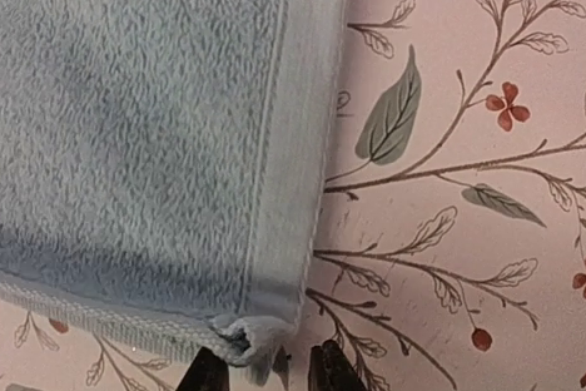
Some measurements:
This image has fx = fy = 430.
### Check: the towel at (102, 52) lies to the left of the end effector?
Yes.

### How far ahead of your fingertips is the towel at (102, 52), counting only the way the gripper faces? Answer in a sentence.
Along where the gripper points, the separation between its tips and the towel at (102, 52) is 54 millimeters.

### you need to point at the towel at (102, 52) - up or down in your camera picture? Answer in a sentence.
The gripper, to aim squarely at the towel at (102, 52), must move in the image up.

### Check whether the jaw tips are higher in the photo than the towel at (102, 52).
No.

